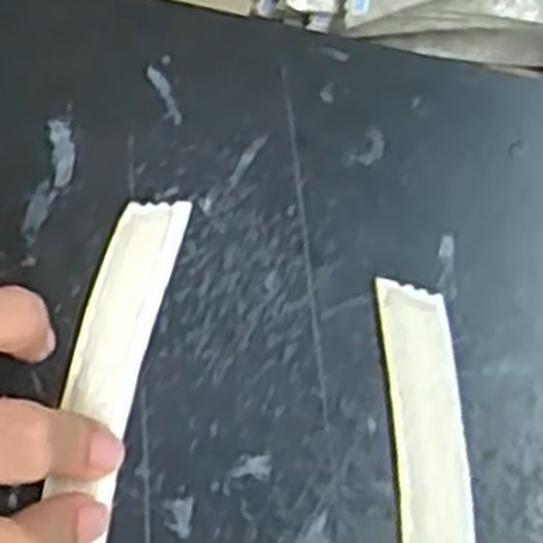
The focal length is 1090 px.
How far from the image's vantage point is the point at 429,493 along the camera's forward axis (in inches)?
11.60

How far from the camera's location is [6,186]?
1.024 ft

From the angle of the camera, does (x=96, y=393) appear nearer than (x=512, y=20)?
Yes

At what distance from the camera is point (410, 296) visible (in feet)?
1.00

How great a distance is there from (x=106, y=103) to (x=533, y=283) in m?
0.13

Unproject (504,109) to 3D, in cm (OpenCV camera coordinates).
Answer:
(6.8, -4.8, 32.1)

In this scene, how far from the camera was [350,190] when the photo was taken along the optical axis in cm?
31.3

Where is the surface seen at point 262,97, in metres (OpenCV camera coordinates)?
(-0.003, -0.052, 0.322)

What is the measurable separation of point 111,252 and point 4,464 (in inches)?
2.98

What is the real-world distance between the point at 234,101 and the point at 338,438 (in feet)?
0.33

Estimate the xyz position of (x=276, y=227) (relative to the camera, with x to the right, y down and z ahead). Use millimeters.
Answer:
(1, -13, 310)

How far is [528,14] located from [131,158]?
12.8cm

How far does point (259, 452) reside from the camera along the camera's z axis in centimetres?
29.6

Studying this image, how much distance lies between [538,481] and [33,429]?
0.13 meters

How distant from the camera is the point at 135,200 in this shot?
1.006ft

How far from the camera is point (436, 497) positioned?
0.968 feet

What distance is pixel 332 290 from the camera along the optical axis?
1.016 feet

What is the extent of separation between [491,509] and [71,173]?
0.476 ft

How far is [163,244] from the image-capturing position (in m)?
0.31

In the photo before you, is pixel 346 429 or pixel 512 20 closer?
pixel 346 429
